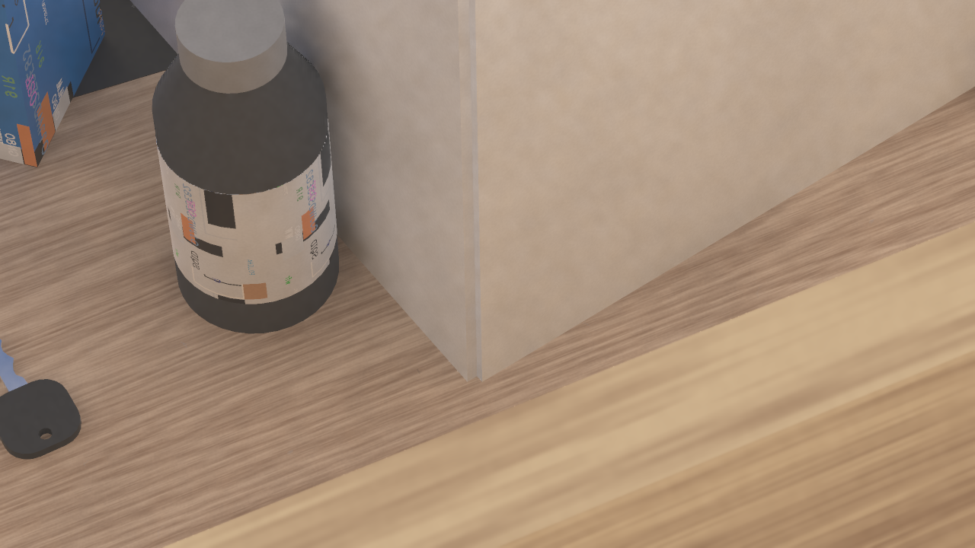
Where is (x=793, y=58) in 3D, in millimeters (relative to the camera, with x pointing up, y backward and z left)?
(63, -883, -89)

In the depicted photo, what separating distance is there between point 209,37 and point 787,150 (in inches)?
7.46

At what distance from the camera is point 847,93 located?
0.917 meters

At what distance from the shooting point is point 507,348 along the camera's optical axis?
895 millimetres

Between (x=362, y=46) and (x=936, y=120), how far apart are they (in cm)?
21.4

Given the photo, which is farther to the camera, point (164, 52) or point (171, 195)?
point (164, 52)

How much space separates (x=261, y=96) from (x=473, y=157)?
0.065 meters

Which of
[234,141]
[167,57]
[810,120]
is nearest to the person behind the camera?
[234,141]

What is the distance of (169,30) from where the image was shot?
972 mm

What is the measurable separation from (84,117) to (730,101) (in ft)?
0.702

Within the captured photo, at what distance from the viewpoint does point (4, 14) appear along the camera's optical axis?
89.2cm

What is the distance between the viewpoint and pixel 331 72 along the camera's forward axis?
867mm

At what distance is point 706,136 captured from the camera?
883mm

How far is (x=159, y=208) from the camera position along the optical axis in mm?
939

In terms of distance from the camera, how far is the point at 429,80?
80.7 cm

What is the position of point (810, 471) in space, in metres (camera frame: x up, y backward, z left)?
(-0.029, -0.441, -0.047)

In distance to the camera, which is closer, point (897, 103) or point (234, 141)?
point (234, 141)

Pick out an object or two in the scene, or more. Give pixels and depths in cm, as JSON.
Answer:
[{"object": "key", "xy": [34, 413], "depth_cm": 89.0}]
